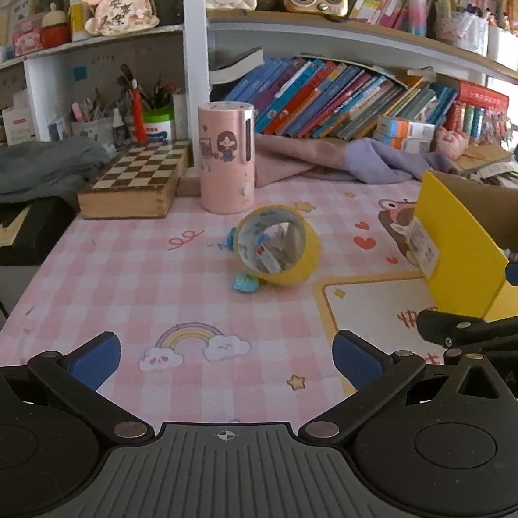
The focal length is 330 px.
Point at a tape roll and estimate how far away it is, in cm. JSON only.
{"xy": [303, 243], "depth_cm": 32.7}
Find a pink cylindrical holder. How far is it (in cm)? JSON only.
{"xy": [225, 125], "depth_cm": 43.1}
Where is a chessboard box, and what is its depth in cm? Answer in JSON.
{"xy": [150, 200], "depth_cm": 48.8}
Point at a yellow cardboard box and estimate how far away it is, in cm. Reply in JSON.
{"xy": [468, 220], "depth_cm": 27.5}
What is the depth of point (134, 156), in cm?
62.5
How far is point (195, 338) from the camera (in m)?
0.316
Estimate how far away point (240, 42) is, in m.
0.759
